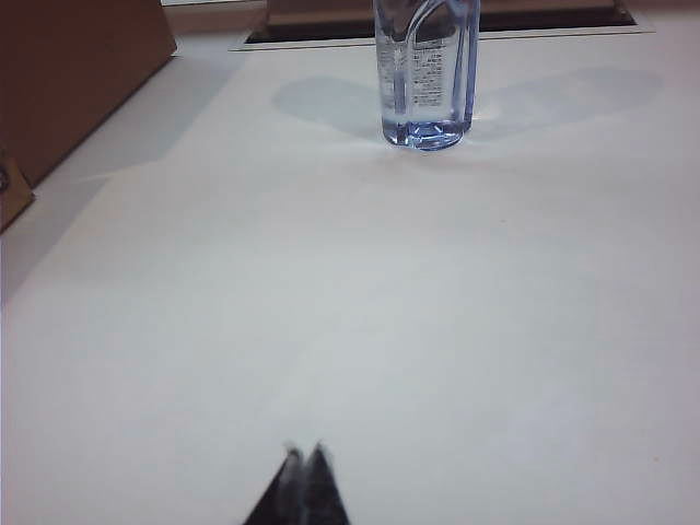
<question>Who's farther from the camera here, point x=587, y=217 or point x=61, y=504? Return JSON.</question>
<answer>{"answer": "point x=587, y=217"}</answer>
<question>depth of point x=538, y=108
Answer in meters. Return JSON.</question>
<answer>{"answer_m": 0.360}</answer>
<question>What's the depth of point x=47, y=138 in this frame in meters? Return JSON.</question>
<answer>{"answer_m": 0.356}</answer>
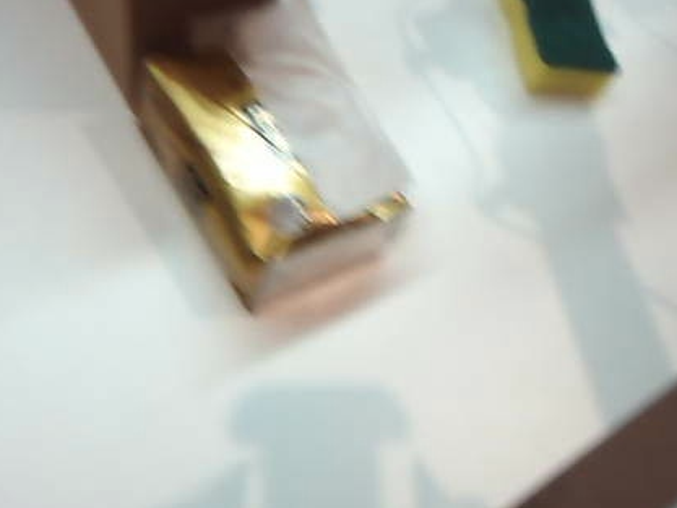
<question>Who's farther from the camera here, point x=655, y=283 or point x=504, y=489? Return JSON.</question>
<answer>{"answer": "point x=655, y=283"}</answer>
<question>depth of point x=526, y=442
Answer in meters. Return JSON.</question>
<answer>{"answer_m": 0.433}</answer>
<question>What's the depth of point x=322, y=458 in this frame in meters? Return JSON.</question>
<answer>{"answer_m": 0.396}</answer>
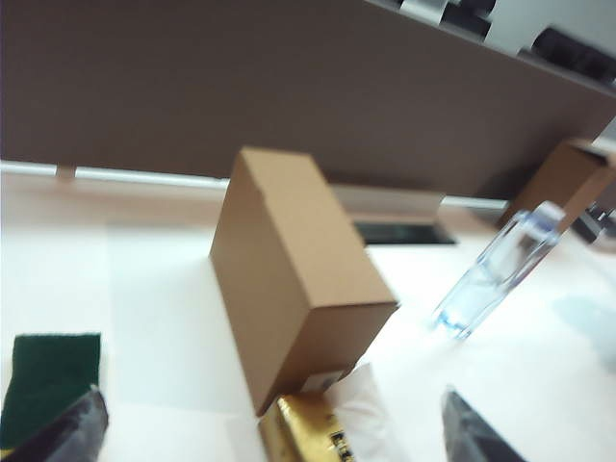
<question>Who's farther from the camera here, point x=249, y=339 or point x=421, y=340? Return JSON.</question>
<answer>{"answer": "point x=421, y=340"}</answer>
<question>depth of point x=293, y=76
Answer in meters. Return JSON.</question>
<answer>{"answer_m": 0.621}</answer>
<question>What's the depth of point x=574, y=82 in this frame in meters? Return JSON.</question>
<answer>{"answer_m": 0.867}</answer>
